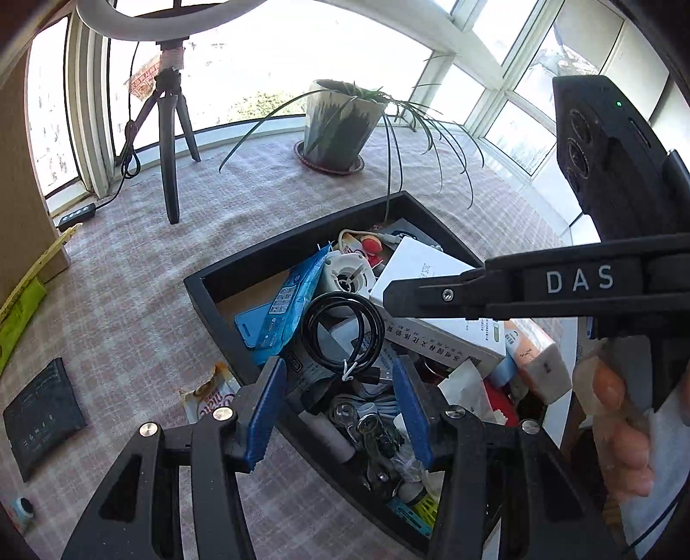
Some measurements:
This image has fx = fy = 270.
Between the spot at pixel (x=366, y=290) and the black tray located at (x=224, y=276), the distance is 12.7 centimetres.
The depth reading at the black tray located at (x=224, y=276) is 21.6 centimetres.
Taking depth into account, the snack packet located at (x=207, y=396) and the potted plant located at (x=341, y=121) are 38.4 centimetres apart.
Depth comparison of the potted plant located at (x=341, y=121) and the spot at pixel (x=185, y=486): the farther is the potted plant located at (x=341, y=121).
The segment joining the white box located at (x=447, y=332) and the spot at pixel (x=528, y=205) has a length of 93.9 centimetres.
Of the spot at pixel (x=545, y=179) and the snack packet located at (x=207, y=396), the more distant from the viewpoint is the spot at pixel (x=545, y=179).
